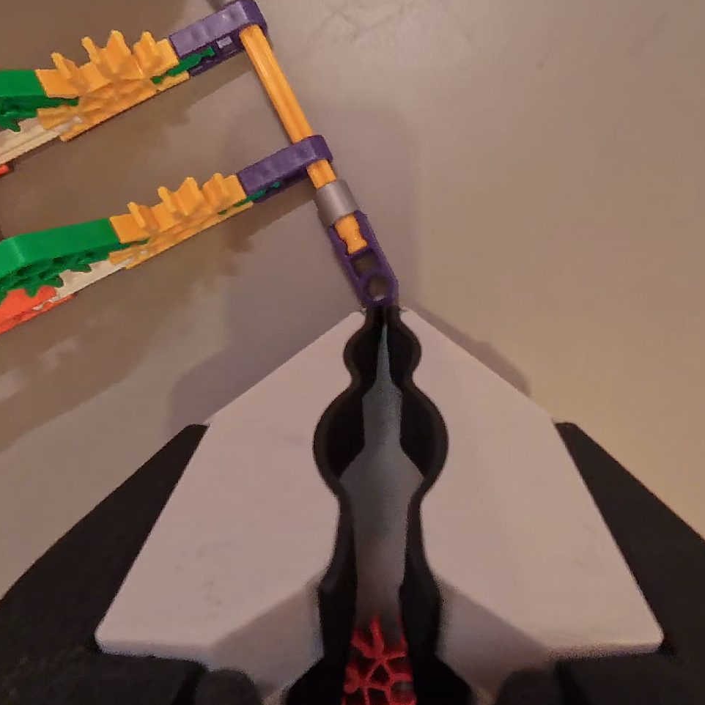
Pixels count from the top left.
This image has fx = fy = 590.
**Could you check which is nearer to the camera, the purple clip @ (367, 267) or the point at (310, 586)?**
point at (310, 586)

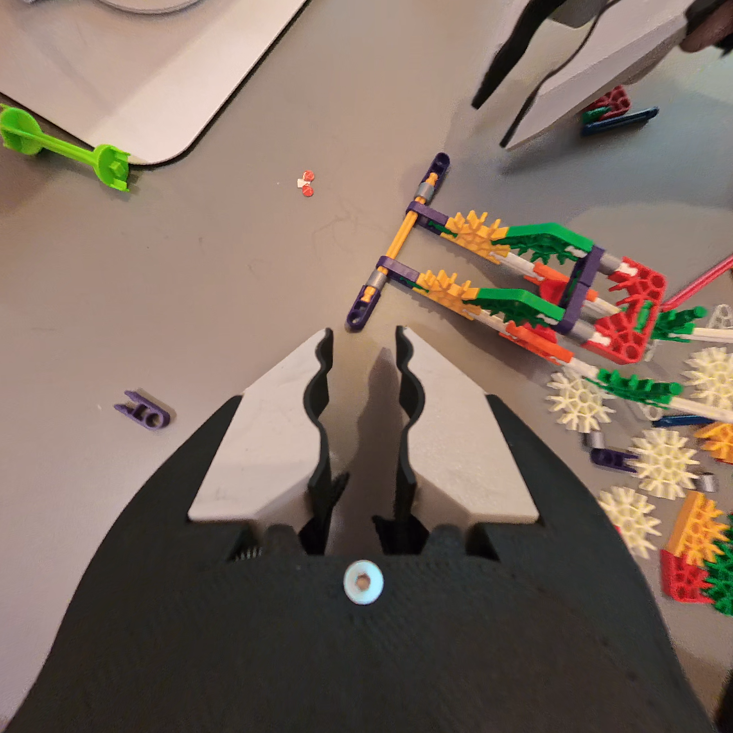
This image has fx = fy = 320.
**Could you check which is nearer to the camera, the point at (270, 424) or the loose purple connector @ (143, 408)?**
point at (270, 424)

